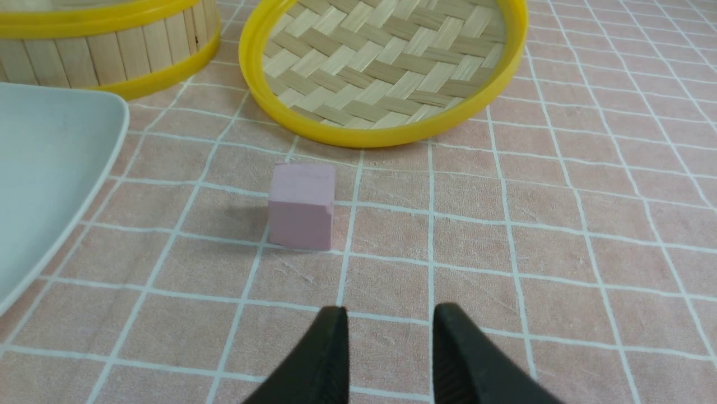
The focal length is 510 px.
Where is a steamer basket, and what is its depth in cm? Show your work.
Position in the image: (372, 72)
Edges: (242, 73), (514, 73)
Size in the image = 514 − 242 = 272 px
Real size ≈ 20.3 cm
Depth = focal length × real size ÷ size in the image = 510 × 20.3 ÷ 272 = 38.1 cm
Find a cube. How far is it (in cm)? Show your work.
Position in the image: (302, 188)
Edges: (298, 249), (303, 163)
Size in the image = √((303 − 298)² + (249 − 163)²) = 86 px
Real size ≈ 4.8 cm
Depth = focal length × real size ÷ size in the image = 510 × 4.8 ÷ 86 = 28.5 cm
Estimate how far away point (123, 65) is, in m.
0.363
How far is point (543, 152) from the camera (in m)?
0.374
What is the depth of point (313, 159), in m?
0.342
